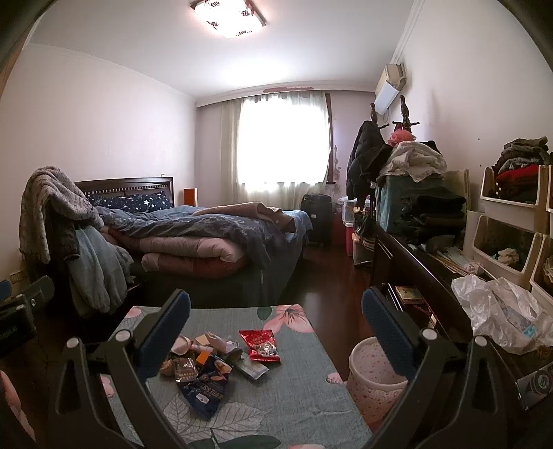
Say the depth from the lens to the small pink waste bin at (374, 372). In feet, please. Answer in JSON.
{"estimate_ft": 1.9}

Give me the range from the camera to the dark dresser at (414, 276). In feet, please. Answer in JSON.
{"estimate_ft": 2.3}

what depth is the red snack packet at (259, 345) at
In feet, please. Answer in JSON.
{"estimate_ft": 1.5}

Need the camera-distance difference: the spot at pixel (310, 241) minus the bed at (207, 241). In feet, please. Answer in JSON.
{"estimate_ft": 7.4}

